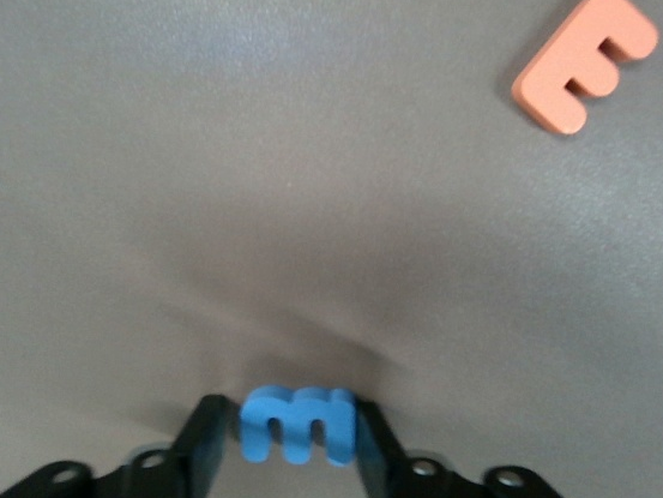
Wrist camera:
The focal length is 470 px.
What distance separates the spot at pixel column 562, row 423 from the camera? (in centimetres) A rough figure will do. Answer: 15 cm from the camera.
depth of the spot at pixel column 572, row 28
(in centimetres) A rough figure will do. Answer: The spot at pixel column 572, row 28 sits about 12 cm away.
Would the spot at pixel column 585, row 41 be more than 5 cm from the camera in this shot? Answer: Yes.
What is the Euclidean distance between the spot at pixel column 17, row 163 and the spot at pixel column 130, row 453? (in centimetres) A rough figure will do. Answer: Roughly 10 cm.
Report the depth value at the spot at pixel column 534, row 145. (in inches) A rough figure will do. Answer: Somewhere near 5 in.
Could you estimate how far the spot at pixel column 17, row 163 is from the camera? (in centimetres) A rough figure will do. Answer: It's about 13 cm away.
